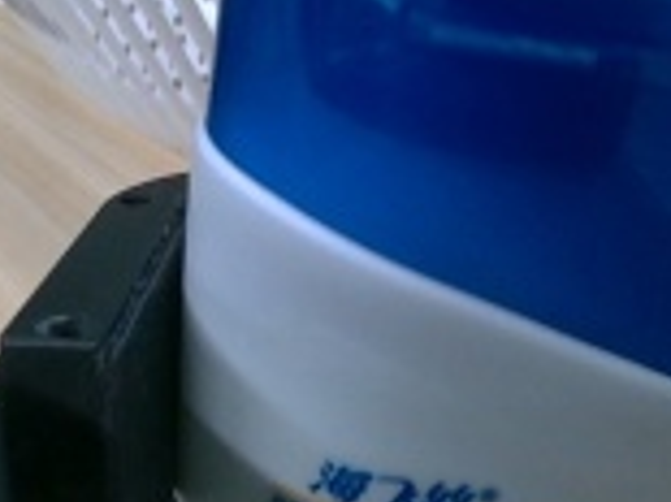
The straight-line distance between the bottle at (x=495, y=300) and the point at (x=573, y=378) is 0.009 metres.
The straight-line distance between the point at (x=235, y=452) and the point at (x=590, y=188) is 0.036 metres.
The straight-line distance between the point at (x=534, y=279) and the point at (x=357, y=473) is 0.020 metres.
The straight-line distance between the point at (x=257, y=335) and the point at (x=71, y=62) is 0.175 metres.
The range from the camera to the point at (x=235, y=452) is 0.079 metres.
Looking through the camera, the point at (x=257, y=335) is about 0.075 metres away.
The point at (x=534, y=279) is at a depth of 0.069 metres.
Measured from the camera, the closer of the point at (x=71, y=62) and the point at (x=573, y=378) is the point at (x=573, y=378).
